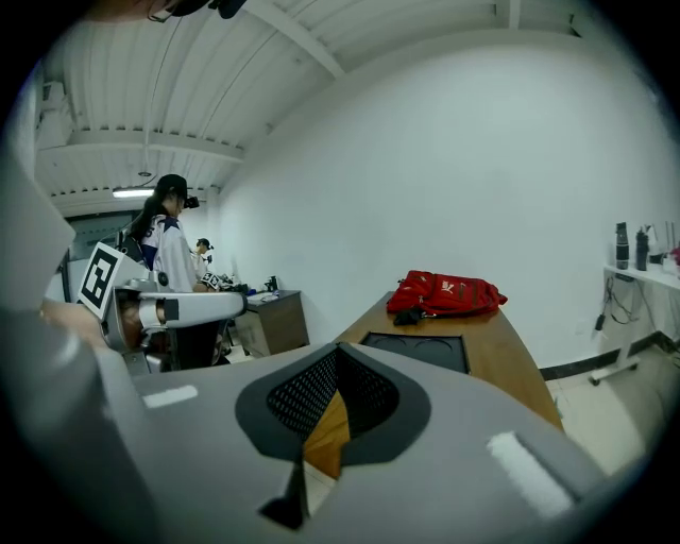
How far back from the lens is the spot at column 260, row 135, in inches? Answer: The spot at column 260, row 135 sits about 65.5 inches away.
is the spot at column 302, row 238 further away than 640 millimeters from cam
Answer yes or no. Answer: Yes.
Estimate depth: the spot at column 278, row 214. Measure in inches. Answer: 63.6 inches from the camera.
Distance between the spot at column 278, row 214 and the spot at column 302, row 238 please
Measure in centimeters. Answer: My estimate is 45.3 centimeters.
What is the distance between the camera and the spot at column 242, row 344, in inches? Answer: About 68.3 inches.
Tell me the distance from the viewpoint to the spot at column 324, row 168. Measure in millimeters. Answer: The camera is 1213 millimeters from the spot at column 324, row 168.
